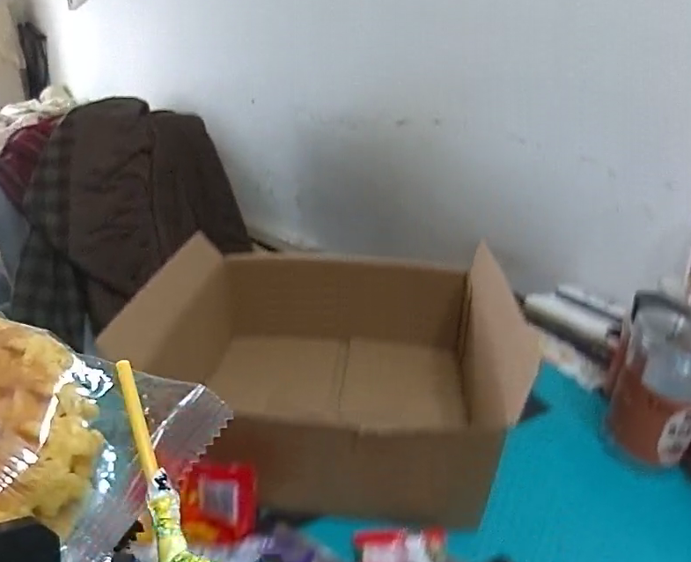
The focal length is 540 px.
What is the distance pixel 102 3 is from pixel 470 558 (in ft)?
6.448

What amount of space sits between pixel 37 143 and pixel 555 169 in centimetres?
80.5

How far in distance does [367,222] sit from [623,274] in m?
0.467

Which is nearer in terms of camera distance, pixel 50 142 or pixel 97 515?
pixel 97 515

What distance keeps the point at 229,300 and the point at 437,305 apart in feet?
0.663

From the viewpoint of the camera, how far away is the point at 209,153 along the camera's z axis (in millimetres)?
990

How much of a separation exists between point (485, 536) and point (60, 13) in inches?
102.40

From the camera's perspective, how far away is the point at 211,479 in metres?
0.292

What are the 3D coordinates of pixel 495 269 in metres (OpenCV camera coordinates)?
(0.120, -0.014, 0.427)

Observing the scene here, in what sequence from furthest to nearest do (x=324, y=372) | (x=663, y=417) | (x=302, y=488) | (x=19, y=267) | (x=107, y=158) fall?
(x=107, y=158), (x=19, y=267), (x=324, y=372), (x=663, y=417), (x=302, y=488)

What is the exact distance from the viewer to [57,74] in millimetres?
2375

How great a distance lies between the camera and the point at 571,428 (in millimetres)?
436

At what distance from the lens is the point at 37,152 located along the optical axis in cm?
81.6

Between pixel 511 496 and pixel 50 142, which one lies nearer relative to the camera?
pixel 511 496

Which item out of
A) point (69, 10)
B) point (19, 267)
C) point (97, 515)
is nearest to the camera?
point (97, 515)

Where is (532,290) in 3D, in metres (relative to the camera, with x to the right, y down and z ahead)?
(0.250, 0.000, 0.697)

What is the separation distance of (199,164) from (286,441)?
2.570 feet

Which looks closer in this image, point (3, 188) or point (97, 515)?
point (97, 515)

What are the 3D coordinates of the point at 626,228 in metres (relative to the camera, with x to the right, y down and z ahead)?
(0.324, -0.079, 0.566)

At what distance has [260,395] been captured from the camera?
0.454 metres

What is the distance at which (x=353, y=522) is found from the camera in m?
0.331

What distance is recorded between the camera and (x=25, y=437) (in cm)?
11.0

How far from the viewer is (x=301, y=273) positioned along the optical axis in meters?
0.525
